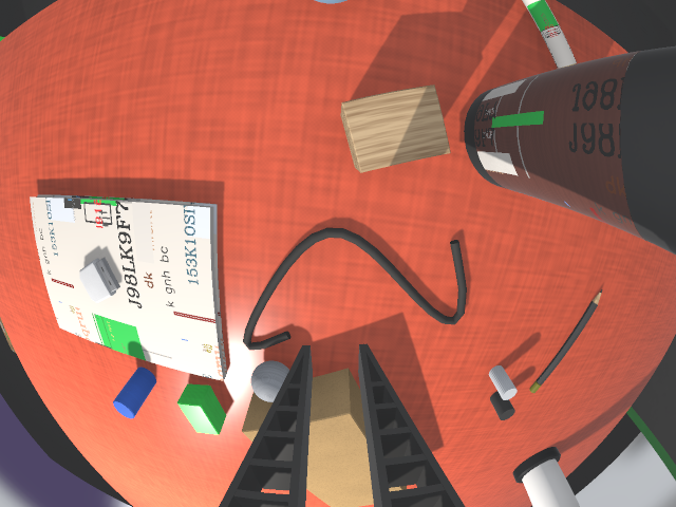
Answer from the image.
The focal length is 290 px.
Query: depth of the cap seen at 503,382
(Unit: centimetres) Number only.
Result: 20.4
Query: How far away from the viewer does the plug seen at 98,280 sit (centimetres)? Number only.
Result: 17.2
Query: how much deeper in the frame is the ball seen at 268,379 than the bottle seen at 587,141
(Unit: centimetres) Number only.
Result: 12.8
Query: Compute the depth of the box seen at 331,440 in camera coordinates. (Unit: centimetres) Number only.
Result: 18.7
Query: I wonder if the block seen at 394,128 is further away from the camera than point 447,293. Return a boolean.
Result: False
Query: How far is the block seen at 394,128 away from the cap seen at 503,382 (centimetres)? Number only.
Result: 22.4
